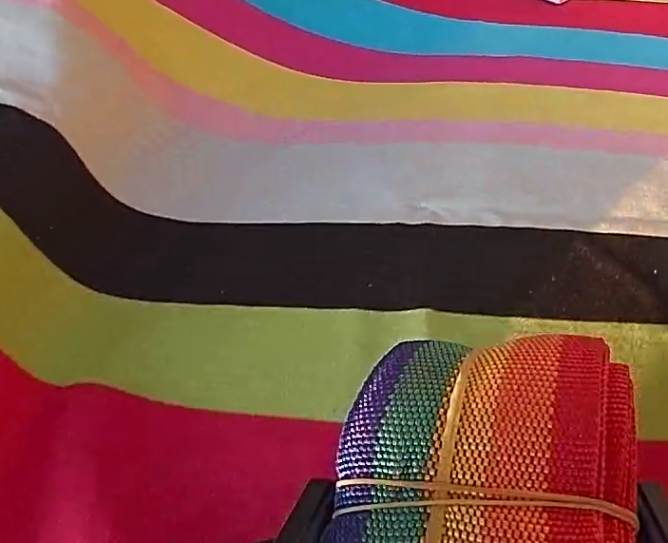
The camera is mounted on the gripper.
how far between the surface at 470,305 and the surface at 539,419
Report lengths in inches. Leave out the unit.
3.4

Depth to the surface at 470,305, please. Report lengths in inches. Leave out the unit.
7.0

Check if the surface at 363,293 is closer to camera than the surface at 644,511. Write 1 for yes and 0 for no.
0

